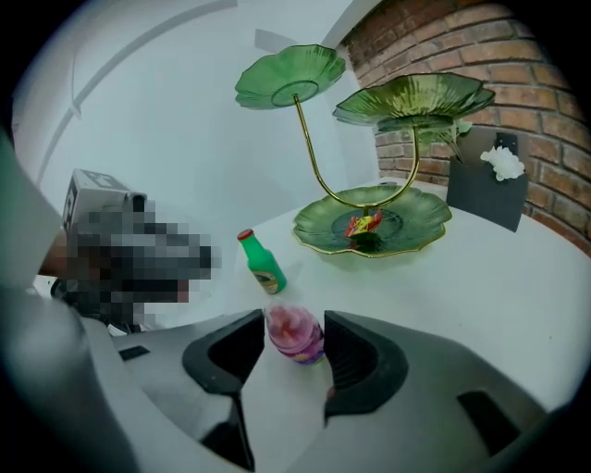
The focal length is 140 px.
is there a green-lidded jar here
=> no
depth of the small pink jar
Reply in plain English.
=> 81 mm from the camera.
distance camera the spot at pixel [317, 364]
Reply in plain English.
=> That's 94 mm.
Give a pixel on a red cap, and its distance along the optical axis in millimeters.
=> [243, 237], 149 mm
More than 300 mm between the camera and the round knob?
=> I can't spot any round knob.
